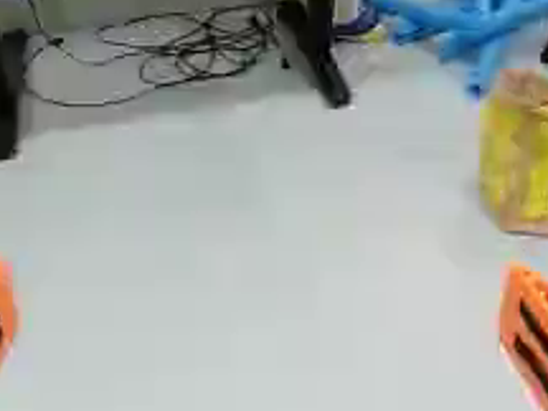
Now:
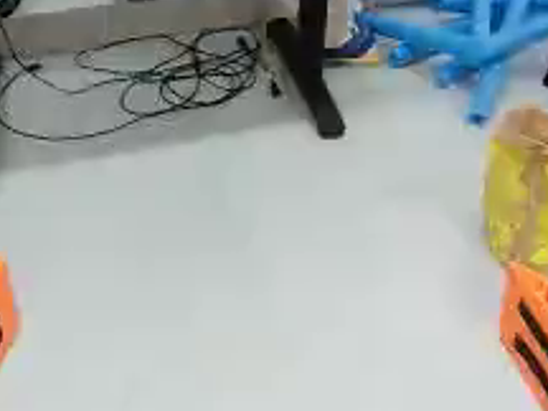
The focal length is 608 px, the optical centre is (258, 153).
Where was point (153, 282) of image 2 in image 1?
[172, 231]
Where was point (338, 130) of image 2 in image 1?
[345, 99]
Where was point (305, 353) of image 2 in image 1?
[312, 294]
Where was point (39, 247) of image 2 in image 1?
[66, 199]
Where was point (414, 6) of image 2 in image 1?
out of view
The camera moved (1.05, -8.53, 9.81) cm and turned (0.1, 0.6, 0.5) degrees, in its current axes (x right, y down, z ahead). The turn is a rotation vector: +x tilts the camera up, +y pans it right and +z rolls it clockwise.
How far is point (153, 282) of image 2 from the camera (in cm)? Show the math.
In image 1: (172, 231)
Lens distortion: small
Corrected for the turn = (172, 231) rotated by (-0.1, -0.6, -0.5) degrees = (166, 233)
Disparity in y = 233 − 282 = -49 px
Pixels from centre = 233 − 153 = 80 px
Depth = (focal length × move down − pixels from centre × move ahead) ÷ disparity = (608 × (-8.53) − 80 × 9.81) ÷ (-49) = (-5186.24 − 784.8) ÷ (-49) = -5971.04 ÷ (-49) = 121.9 cm
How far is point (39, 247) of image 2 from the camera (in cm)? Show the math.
In image 1: (66, 199)
Lens distortion: small
Corrected for the turn = (66, 199) rotated by (-0.1, -0.6, -0.5) degrees = (59, 202)
Disparity in y = 202 − 247 = -45 px
Pixels from centre = 202 − 153 = 49 px
Depth = (focal length × move down − pixels from centre × move ahead) ÷ disparity = (608 × (-8.53) − 49 × 9.81) ÷ (-45) = (-5186.24 − 480.69) ÷ (-45) = -5666.93 ÷ (-45) = 125.9 cm
